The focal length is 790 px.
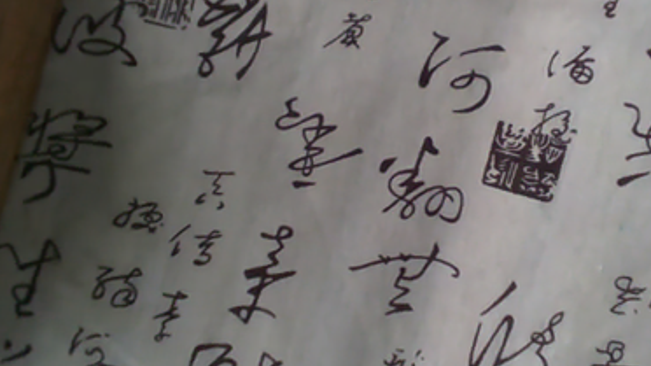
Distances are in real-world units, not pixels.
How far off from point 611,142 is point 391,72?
0.327 ft

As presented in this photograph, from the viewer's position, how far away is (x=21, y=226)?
35.8cm

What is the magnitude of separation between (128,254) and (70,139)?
0.057 m

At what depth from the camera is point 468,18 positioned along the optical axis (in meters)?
0.340

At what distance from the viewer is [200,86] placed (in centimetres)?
35.2

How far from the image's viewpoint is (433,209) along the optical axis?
33.8 centimetres

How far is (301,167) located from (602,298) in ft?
0.462

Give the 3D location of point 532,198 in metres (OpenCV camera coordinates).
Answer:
(0.089, 0.007, 0.333)

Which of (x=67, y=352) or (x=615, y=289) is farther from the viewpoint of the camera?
(x=67, y=352)

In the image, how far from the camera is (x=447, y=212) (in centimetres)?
33.7

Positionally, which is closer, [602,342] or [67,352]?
[602,342]

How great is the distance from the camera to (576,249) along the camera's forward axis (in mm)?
331

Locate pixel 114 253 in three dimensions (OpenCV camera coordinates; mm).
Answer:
(-91, 30, 353)

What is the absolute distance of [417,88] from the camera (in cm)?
34.1

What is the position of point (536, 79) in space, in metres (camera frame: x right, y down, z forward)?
(0.091, -0.045, 0.335)

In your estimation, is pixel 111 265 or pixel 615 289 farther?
pixel 111 265

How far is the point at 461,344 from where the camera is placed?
33.5cm

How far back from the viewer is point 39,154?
359 mm

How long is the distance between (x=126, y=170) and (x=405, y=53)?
13.2 cm

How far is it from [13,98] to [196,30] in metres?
0.082
